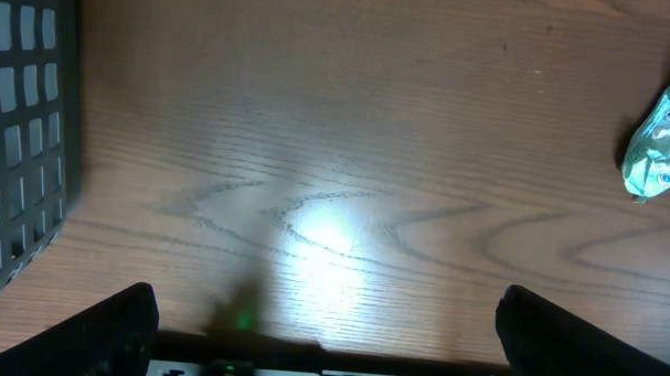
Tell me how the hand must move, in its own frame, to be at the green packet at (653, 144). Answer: Shift 0.287 m to the right, 0.038 m down and 0.221 m forward.
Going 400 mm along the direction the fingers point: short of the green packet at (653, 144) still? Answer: No
